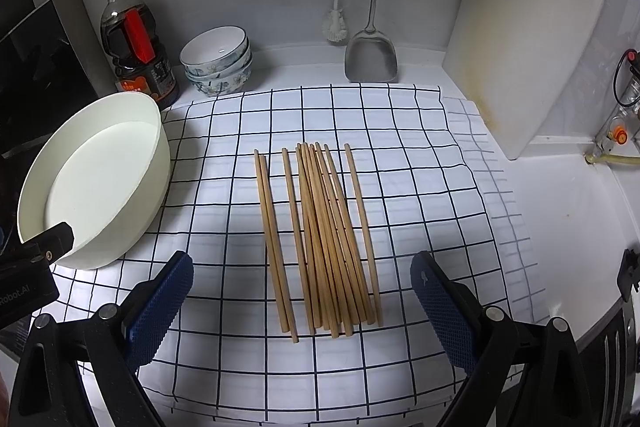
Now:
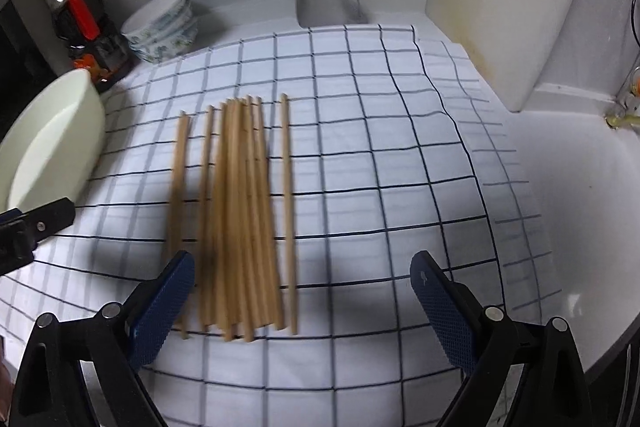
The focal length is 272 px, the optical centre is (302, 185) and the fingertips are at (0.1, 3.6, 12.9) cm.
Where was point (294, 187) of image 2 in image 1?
[367, 222]
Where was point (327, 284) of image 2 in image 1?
[399, 291]
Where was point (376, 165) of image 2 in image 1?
[421, 206]
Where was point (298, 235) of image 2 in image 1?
[375, 257]
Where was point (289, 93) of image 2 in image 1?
[350, 143]
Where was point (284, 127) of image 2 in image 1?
[353, 173]
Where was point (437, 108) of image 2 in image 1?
[459, 161]
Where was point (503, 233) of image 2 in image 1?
[505, 252]
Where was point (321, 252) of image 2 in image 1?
[393, 269]
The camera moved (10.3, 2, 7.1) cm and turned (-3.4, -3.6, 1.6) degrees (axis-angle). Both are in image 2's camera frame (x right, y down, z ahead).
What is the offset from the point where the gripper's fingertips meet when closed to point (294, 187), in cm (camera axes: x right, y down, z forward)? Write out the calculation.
In image 1: (367, 222)
Lens distortion: small
Without the rotation = (367, 222) rotated by (3.4, 3.6, -1.6) degrees = (386, 204)
Shift in x = 386 - 294 = 92 px
Pixels from centre = 386 - 302 = 84 px
Depth = (focal length * move right - pixels from centre * move ahead) / shift = (272 * 10.3 - 84 * 7.1) / 92 = (2801.6 - 596.4) / 92 = 2205.2 / 92 = 24.0 cm
Right of the camera = (x - centre x) * depth / focal length = (294 - 302) * 24.0 / 272 = -0.7 cm
Down from the camera = (y - centre y) * depth / focal length = (187 - 185) * 24.0 / 272 = 0.2 cm
From the fingertips = (right, down, depth) - fingertips = (-0.7, 0.2, 24.0) - (0.1, 3.6, 12.9) = (-0.8, -3.4, 11.1) cm
Between the fingers? no
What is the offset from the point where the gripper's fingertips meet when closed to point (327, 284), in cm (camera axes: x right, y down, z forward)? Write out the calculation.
In image 1: (399, 291)
Lens distortion: too large to triangulate
Depth ≈ 19.0 cm
Right of the camera ≈ 1.9 cm
Down from the camera ≈ 7.2 cm
From the fingertips = (right, down, depth) - fingertips = (1.9, 7.2, 19.0) - (0.1, 3.6, 12.9) = (1.8, 3.6, 6.1) cm
Between the fingers? no
